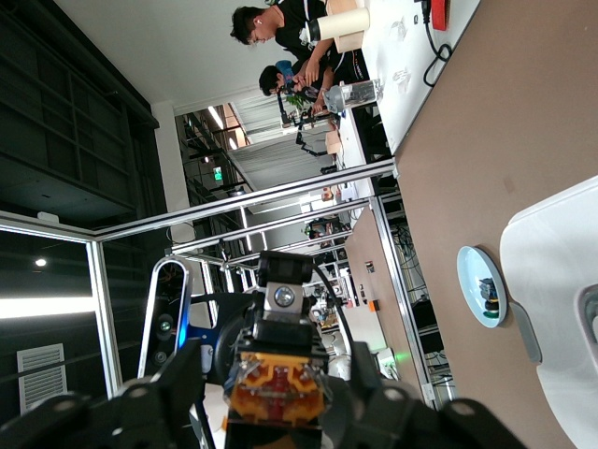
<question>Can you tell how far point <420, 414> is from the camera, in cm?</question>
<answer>About 10.8 cm</answer>
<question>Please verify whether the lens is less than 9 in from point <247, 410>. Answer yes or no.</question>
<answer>Yes</answer>
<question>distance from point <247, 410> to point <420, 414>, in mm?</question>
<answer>About 59 mm</answer>
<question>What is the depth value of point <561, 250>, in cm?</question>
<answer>About 29.3 cm</answer>
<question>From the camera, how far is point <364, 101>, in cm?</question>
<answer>About 127.9 cm</answer>
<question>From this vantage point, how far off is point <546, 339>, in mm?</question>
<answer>About 343 mm</answer>
